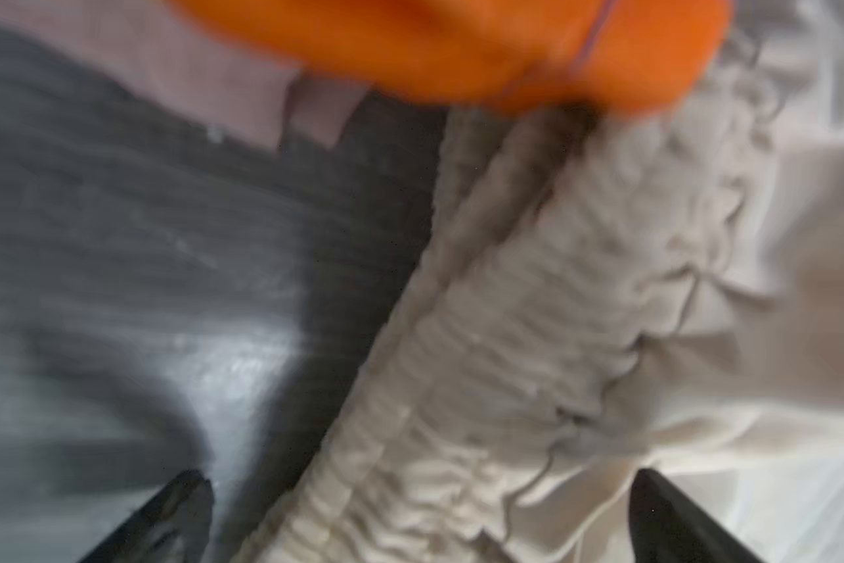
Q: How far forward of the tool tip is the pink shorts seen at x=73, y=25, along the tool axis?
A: 14 mm
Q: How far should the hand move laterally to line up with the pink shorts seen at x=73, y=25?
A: 51 mm to the left
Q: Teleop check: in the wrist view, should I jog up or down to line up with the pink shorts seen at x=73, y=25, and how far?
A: 86 mm up
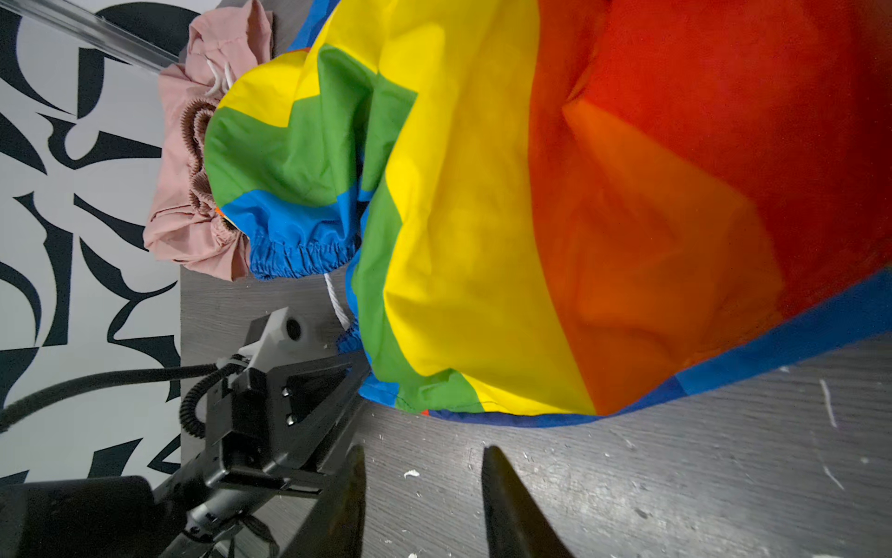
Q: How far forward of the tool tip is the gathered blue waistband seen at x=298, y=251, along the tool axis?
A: 154 mm
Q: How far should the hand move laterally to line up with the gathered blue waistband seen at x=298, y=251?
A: 95 mm to the left
